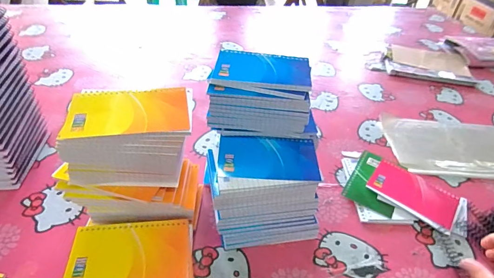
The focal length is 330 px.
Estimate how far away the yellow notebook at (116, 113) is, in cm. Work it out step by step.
Opposite edges: (64, 120), (190, 111)
Physical size ≈ 14.3 cm
Apparent size = √((190 − 64)² + (120 − 111)²) = 126 px
Distance from the camera = focal length × physical size ÷ apparent size = 330 × 14.3 ÷ 126 = 37.5 cm
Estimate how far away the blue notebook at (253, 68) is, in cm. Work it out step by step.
Opposite edges: (214, 65), (311, 75)
Physical size ≈ 13.4 cm
Apparent size = √((311 − 214)² + (75 − 65)²) = 98 px
Distance from the camera = focal length × physical size ÷ apparent size = 330 × 13.4 ÷ 98 = 45.1 cm
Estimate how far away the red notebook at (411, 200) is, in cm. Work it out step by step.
Opposite edges: (371, 175), (457, 219)
Physical size ≈ 15.5 cm
Apparent size = √((457 − 371)² + (219 − 175)²) = 97 px
Distance from the camera = focal length × physical size ÷ apparent size = 330 × 15.5 ÷ 97 = 52.7 cm
